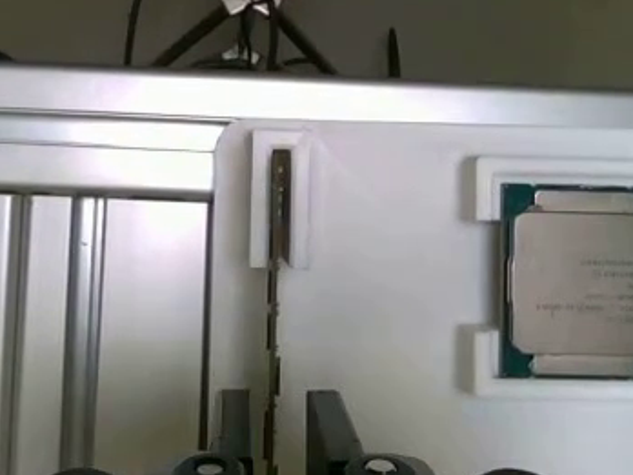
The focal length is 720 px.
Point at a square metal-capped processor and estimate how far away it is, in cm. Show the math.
Pixel: (586, 268)
Endpoints: (584, 377), (586, 187)
Apparent span = sqrt((586 - 584)**2 + (377 - 187)**2) = 190 px
Real span ~ 5.0 cm
Depth = focal length * real span / apparent span = 720 * 5.0 / 190 = 18.9 cm
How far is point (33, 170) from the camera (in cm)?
20.9
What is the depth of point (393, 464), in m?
0.110
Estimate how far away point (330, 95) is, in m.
0.213
